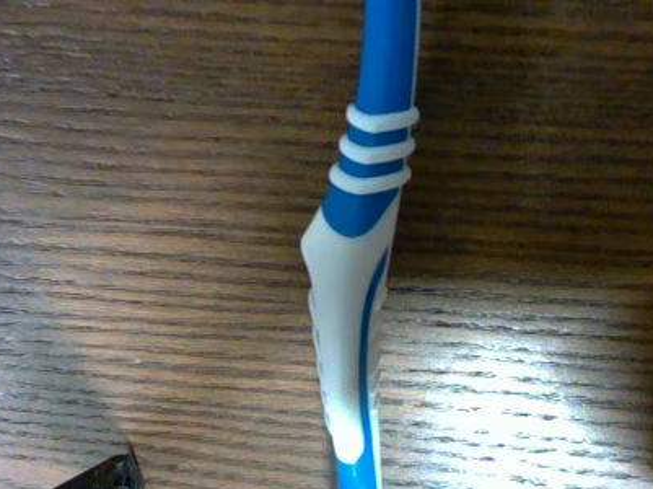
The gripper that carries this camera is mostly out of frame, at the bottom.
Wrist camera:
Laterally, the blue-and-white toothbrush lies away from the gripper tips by 6 mm left.
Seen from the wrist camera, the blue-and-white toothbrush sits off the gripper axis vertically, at 50 mm up.
